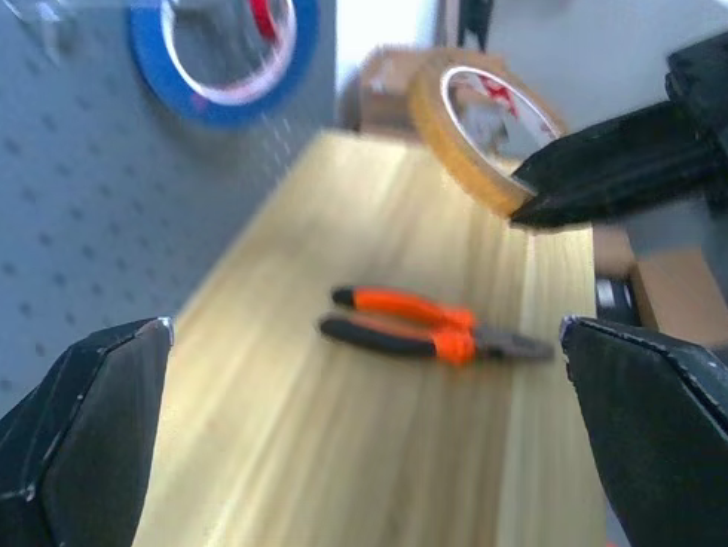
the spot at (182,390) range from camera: 14.1 inches.
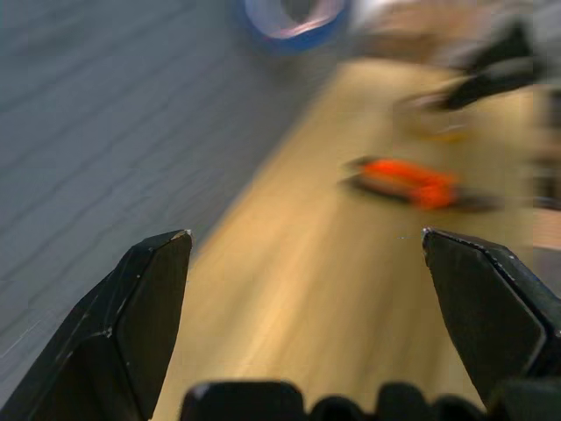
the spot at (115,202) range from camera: 9.1 inches.
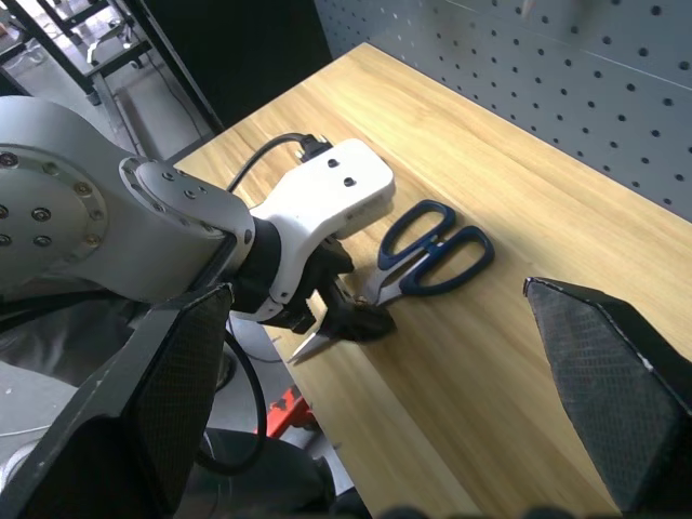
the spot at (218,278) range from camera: 8.2 inches.
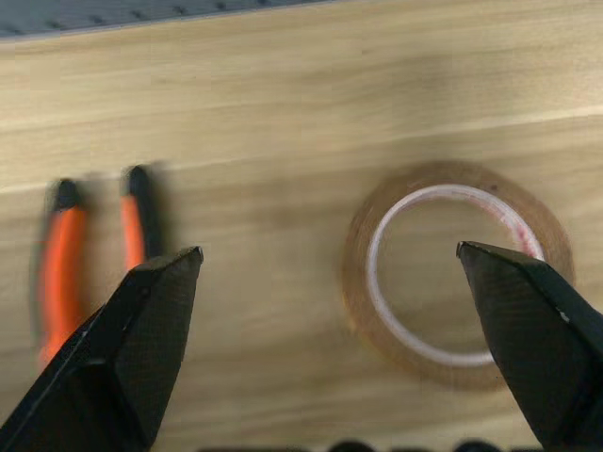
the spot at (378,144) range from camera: 7.2 inches.
